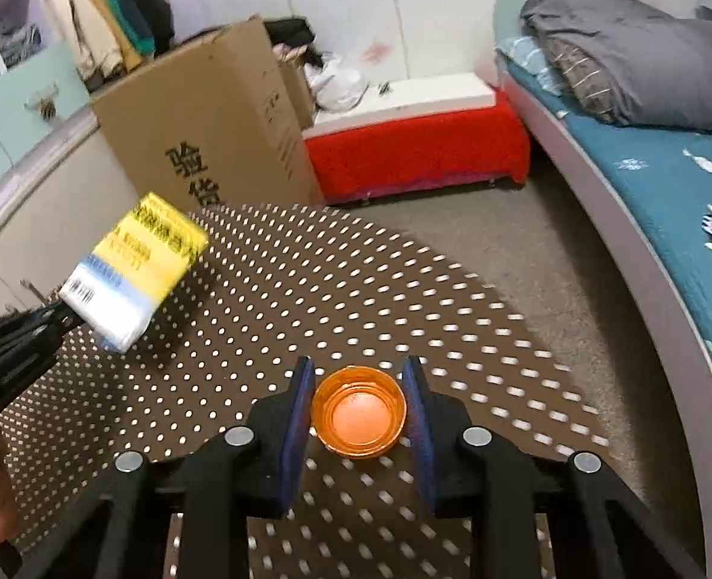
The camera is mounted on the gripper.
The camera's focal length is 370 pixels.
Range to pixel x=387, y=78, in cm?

Estimated at 132.5 centimetres.

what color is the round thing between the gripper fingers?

It's orange.

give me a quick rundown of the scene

Looks like a bedroom, with a polka-dot surface in front of the camera and a bed along the right side. A cardboard box stands behind the surface, near a low piece with a red cover. A second dark gripper on the left holds a small printed box.

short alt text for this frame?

Gripper view of a polka-dot surface in a bedroom

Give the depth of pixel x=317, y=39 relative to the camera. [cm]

Its depth is about 120.2 centimetres.

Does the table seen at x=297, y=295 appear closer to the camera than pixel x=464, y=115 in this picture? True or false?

True.

